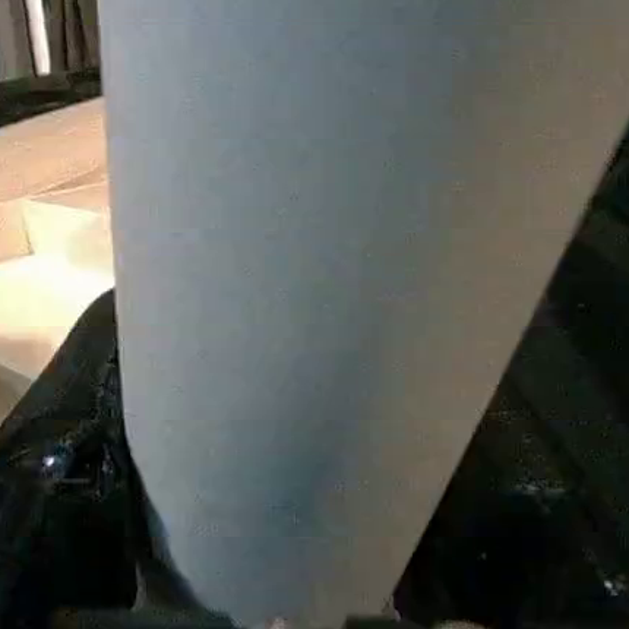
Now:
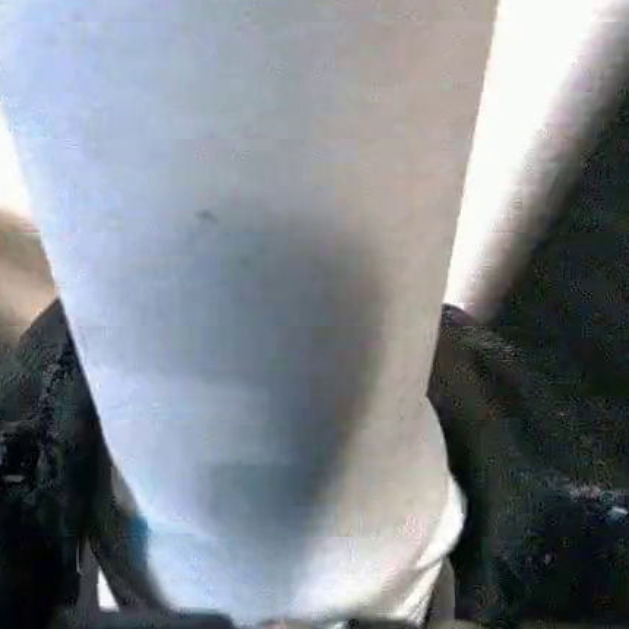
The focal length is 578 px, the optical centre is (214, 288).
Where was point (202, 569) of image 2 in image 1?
out of view
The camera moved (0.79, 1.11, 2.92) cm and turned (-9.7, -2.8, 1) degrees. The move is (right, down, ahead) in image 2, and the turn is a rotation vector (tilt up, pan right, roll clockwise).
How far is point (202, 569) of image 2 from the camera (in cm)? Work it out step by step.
Match in image 1: out of view, so can't triangulate
Depth by eye ≈ 7.3 cm
